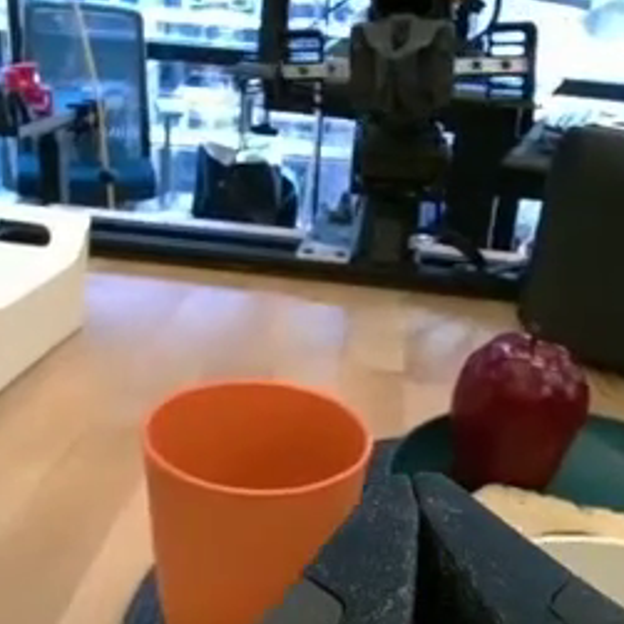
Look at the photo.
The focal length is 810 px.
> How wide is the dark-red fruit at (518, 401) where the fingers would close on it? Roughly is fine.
7 cm or so.
